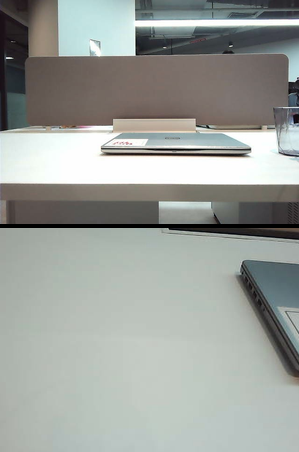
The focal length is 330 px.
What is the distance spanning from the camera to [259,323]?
15.71 inches

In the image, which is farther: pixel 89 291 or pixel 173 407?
pixel 89 291

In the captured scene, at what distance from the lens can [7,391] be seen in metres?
0.27

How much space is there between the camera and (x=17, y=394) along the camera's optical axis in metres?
0.27

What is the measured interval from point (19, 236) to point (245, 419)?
0.45 meters

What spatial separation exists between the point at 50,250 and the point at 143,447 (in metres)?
0.37

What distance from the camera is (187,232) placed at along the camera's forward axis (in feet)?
2.08

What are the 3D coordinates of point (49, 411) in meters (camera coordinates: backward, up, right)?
(-0.257, -0.057, -0.079)

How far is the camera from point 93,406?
10.50 inches

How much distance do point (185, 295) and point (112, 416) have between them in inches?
8.76

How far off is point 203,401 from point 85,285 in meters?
0.23

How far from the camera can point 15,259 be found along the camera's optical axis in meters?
0.46

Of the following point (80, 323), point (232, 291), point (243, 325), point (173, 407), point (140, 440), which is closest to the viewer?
point (140, 440)

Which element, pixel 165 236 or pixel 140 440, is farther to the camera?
pixel 165 236

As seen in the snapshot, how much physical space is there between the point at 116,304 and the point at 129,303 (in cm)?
1.6

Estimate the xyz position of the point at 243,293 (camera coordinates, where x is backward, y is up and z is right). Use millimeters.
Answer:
(-458, 63, 127)

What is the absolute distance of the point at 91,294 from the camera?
41.1cm

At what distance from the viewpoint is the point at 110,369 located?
305mm

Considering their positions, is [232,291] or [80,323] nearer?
[80,323]

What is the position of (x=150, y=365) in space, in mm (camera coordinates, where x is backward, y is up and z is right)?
(-316, -24, 1)

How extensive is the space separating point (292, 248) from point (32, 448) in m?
0.57

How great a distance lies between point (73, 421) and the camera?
9.95 inches

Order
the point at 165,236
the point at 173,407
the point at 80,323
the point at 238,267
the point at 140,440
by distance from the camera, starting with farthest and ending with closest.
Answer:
the point at 165,236, the point at 238,267, the point at 80,323, the point at 173,407, the point at 140,440
